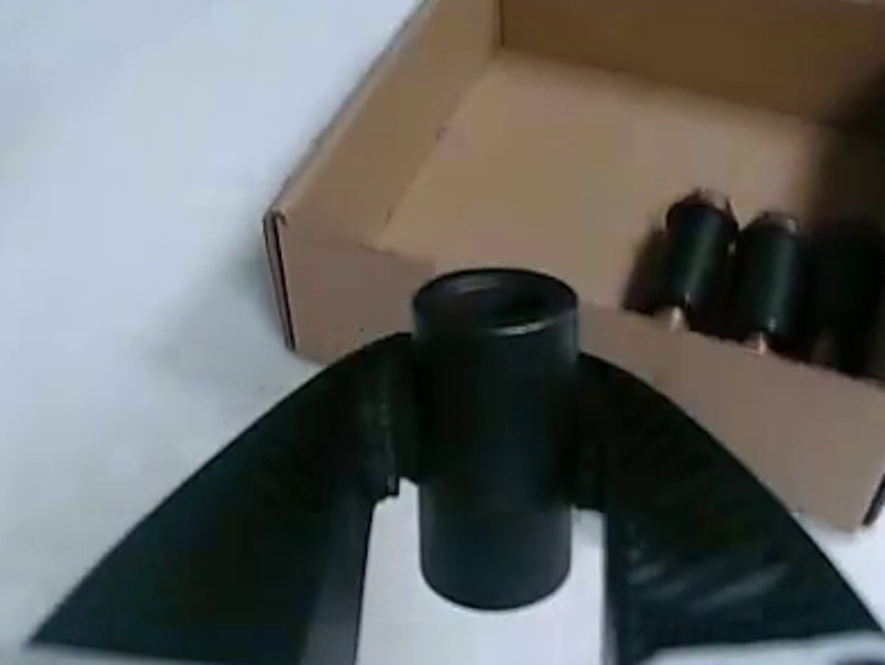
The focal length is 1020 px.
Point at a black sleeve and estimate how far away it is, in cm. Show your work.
Pixel: (493, 475)
Edges: (414, 438), (573, 440)
Apparent span = √((573 − 414)² + (440 − 438)²) = 159 px
Real span ≈ 2.0 cm
Distance = focal length × real span / apparent span = 1020 × 2.0 / 159 = 12.8 cm
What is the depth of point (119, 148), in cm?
32.7
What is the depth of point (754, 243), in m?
0.28
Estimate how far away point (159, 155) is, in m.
0.33
